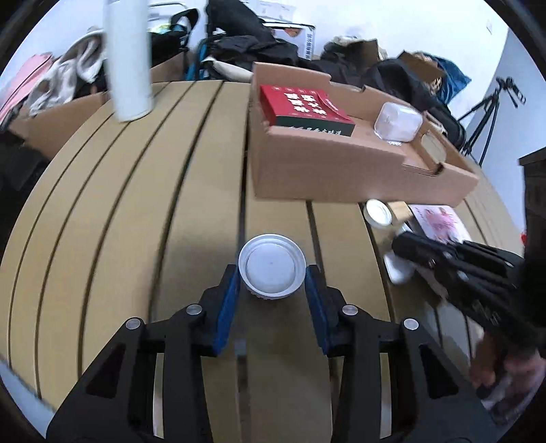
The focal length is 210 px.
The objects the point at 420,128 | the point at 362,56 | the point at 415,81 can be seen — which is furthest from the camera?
the point at 362,56

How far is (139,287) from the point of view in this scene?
117mm

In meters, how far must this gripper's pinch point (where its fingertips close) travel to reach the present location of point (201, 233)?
0.060

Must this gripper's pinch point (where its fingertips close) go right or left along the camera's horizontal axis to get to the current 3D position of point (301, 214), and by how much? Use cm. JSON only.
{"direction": "right", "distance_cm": 2.7}

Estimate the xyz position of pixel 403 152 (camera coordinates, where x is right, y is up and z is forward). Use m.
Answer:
(0.114, 0.056, 0.149)

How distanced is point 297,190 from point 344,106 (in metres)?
0.242

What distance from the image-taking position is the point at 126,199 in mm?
154

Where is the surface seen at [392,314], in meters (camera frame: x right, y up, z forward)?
(0.097, -0.078, 0.134)

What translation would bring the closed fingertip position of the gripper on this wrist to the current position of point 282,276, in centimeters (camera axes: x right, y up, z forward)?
(0.6, 0.3, -2.0)

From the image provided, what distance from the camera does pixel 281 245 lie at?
122mm

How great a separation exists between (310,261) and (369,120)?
1.051 ft

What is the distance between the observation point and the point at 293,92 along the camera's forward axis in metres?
0.261

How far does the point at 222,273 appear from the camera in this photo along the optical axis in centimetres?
13.5

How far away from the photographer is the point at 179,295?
0.120 meters

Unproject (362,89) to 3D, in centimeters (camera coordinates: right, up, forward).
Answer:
(15.8, 21.9, 28.7)

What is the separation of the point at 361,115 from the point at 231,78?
12.43 inches

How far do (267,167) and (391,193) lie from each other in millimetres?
136

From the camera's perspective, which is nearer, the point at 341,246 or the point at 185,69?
the point at 341,246

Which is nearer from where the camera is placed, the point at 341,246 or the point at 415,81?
the point at 341,246

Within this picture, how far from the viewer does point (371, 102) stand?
303 millimetres

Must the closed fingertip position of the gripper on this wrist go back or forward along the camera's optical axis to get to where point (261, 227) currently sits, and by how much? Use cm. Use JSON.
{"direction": "forward", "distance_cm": 3.2}

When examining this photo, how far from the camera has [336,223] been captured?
179 millimetres

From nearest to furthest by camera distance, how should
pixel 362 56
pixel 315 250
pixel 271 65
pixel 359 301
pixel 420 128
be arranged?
pixel 359 301
pixel 315 250
pixel 271 65
pixel 420 128
pixel 362 56

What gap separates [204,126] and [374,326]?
261 millimetres

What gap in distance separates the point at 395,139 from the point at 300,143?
0.891ft

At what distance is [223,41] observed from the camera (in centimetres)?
37.7
